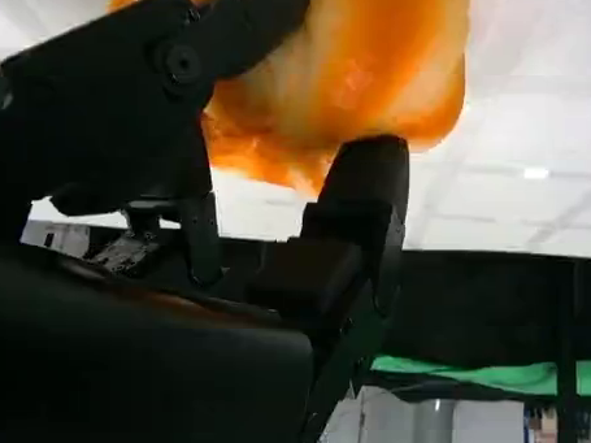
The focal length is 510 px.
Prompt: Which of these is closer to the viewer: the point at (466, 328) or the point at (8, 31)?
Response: Should be the point at (8, 31).

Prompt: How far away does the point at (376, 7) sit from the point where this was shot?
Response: It's roughly 0.116 m from the lens.

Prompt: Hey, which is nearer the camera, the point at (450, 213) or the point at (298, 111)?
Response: Closer: the point at (298, 111)

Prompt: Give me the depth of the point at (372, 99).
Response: Approximately 0.120 m.

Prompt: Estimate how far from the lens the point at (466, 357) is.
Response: Estimated at 0.652 m.

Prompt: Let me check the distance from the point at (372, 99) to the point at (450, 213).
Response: That's roughly 0.222 m.

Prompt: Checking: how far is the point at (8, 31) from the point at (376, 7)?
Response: Somewhere around 0.145 m.

